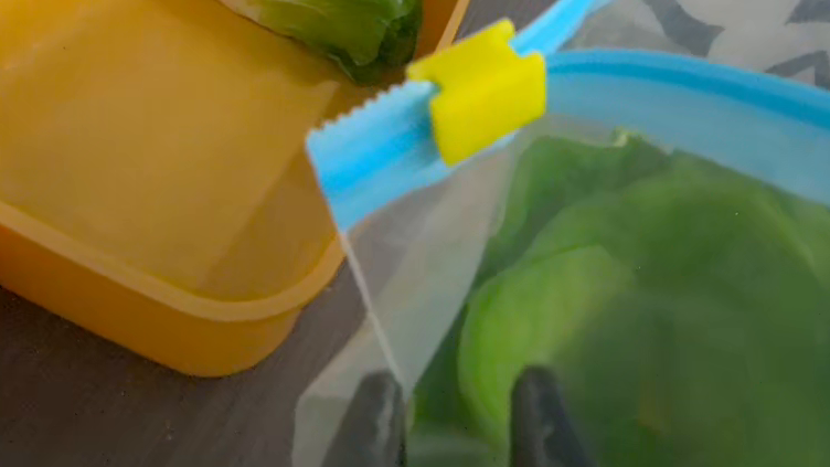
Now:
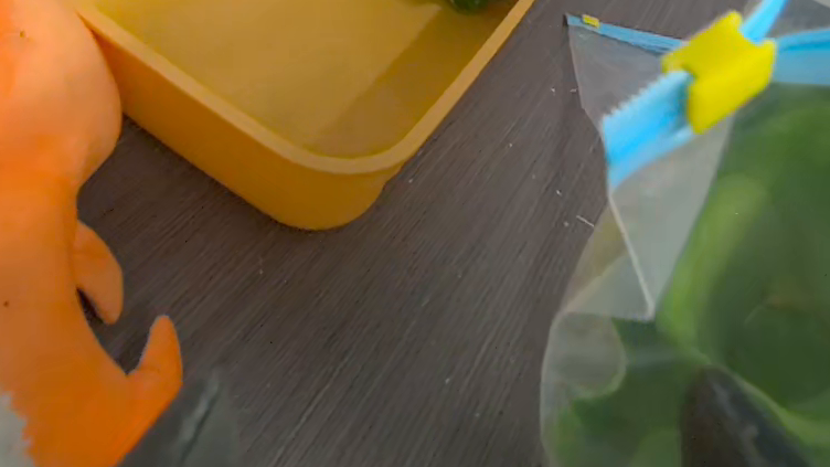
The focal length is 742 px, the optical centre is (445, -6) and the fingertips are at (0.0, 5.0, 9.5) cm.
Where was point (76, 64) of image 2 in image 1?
out of view
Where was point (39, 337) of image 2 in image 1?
out of view
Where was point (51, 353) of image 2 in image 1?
out of view
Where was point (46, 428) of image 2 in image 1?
out of view
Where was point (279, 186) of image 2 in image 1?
[177, 337]
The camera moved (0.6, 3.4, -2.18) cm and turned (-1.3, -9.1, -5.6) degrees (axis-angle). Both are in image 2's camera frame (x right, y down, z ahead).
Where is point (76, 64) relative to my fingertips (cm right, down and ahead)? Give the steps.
Match in image 1: out of view, so can't triangulate
Estimated depth ≈ 31.1 cm
Right of the camera = (x − centre x) × depth ÷ focal length = (76 − 445) × 31.1 ÷ 742 = -15.5 cm
Down from the camera = (y − centre y) × depth ÷ focal length = (64 − (-6)) × 31.1 ÷ 742 = 2.9 cm
Offset = (right, down, depth) − fingertips = (-15.5, 2.9, 31.1) − (0.0, 5.0, 9.5) = (-15.5, -2.1, 21.6) cm
Between the fingers? no
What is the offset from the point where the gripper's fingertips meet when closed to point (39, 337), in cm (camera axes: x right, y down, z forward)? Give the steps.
Match in image 1: out of view, so can't triangulate
Estimated depth ≈ 25.6 cm
Right of the camera ≈ -14.1 cm
Down from the camera ≈ 11.1 cm
Offset = (right, down, depth) − fingertips = (-14.1, 11.1, 25.6) − (0.0, 5.0, 9.5) = (-14.1, 6.1, 16.1) cm
Between the fingers? no
